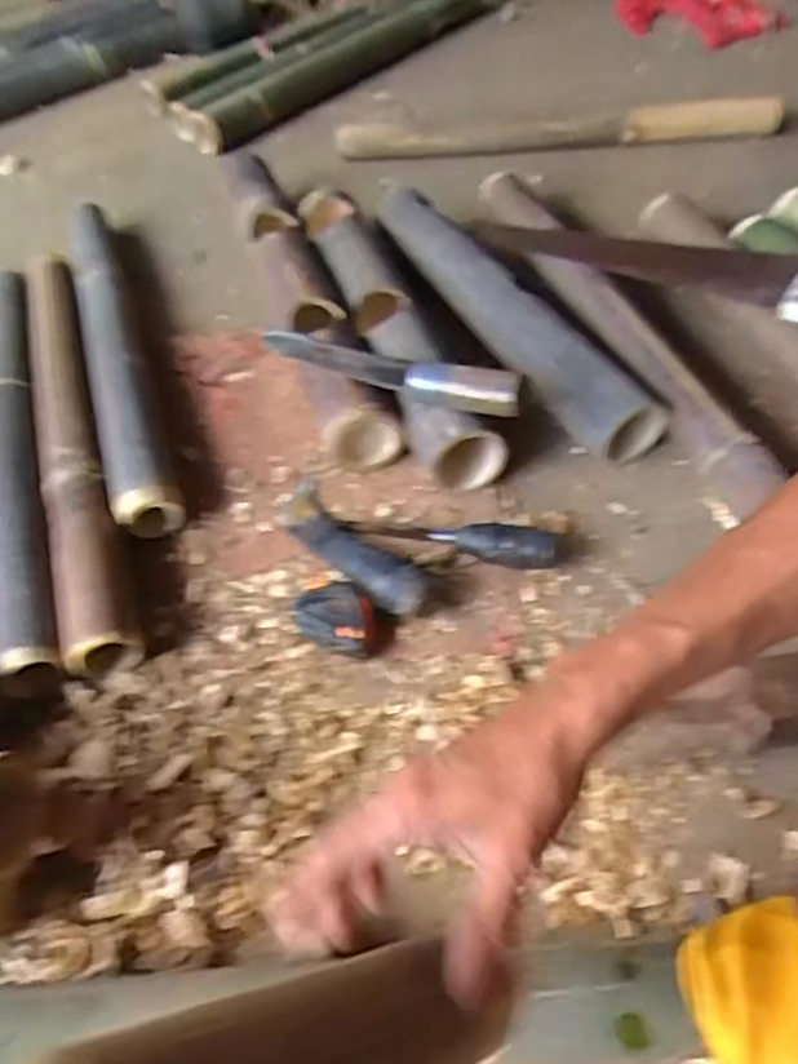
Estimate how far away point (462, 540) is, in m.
0.694
